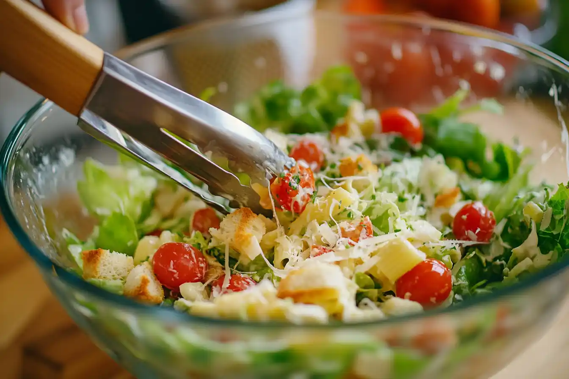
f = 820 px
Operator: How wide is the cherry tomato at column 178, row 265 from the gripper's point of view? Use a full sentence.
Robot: The breadth of the cherry tomato at column 178, row 265 is about 0.026 m.
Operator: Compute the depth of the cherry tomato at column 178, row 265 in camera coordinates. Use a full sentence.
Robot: The z-distance from the camera to the cherry tomato at column 178, row 265 is 0.384 m.
